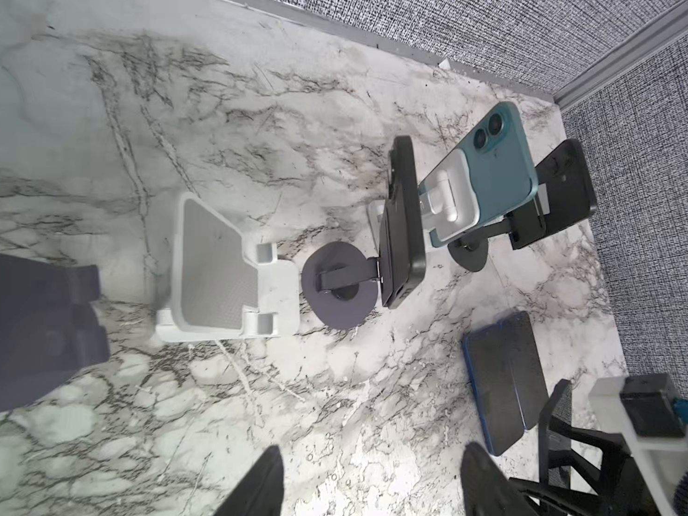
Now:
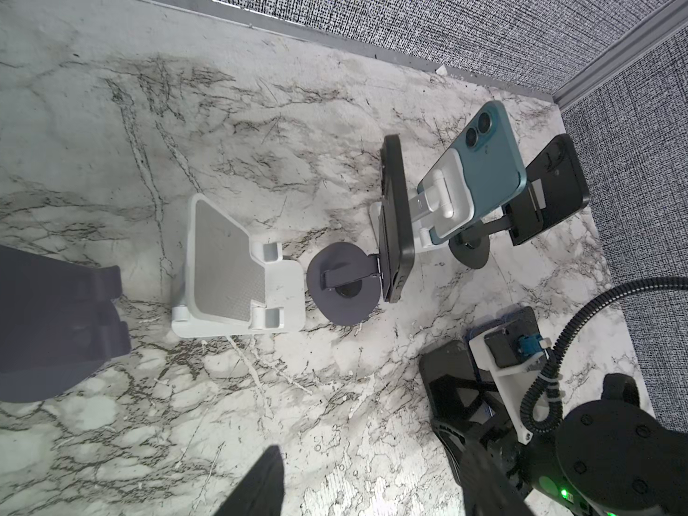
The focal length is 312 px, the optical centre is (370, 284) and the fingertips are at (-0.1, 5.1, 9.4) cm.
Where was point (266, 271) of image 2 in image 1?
[260, 274]
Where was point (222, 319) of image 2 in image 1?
[210, 329]
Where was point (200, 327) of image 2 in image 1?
[187, 336]
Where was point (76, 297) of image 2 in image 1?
[48, 298]
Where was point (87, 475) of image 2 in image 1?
[60, 491]
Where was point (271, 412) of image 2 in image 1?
[262, 420]
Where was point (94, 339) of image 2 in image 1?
[68, 345]
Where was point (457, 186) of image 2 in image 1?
[462, 189]
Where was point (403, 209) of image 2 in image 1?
[415, 220]
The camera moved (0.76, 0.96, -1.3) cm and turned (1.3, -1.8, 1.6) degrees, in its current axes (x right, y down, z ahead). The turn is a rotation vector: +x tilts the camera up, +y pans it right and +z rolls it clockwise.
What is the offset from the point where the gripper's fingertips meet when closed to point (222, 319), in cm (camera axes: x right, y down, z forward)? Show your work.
Match in image 1: (210, 329)
Lens distortion: small
With the camera's turn undone = (210, 329) rotated by (-1.3, 1.8, -1.6) degrees = (223, 340)
Shift in y = 340 − 319 = 21 px
Pixels from centre = 340 − 284 = 56 px
Depth = (focal length × move down − pixels from centre × move ahead) ÷ shift = (312 × 0.96 − 56 × (-1.3)) ÷ 21 = (299.52 − (-72.8)) ÷ 21 = 372.32 ÷ 21 = 17.7 cm
Right of the camera = (x − centre x) × depth ÷ focal length = (222 − 370) × 17.7 ÷ 312 = -8.4 cm
Down from the camera = (y − centre y) × depth ÷ focal length = (319 − 284) × 17.7 ÷ 312 = 2.0 cm
From the fingertips = (right, down, depth) − fingertips = (-8.4, 2.0, 17.7) − (-0.1, 5.1, 9.4) = (-8.3, -3.1, 8.3) cm
Between the fingers? no
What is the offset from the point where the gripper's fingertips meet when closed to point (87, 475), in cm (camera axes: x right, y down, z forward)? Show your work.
Match in image 1: (60, 491)
Lens distortion: small
With the camera's turn undone = (60, 491) rotated by (-1.3, 1.8, -1.6) degrees = (80, 503)
Shift in y = 503 − 475 = 28 px
Pixels from centre = 503 − 284 = 219 px
Depth = (focal length × move down − pixels from centre × move ahead) ÷ shift = (312 × 0.96 − 219 × (-1.3)) ÷ 28 = (299.52 − (-284.7)) ÷ 28 = 584.22 ÷ 28 = 20.9 cm
Right of the camera ≈ -19.1 cm
Down from the camera ≈ 12.0 cm
From the fingertips = (right, down, depth) − fingertips = (-19.1, 12.0, 20.9) − (-0.1, 5.1, 9.4) = (-19.0, 6.9, 11.5) cm
Between the fingers? no
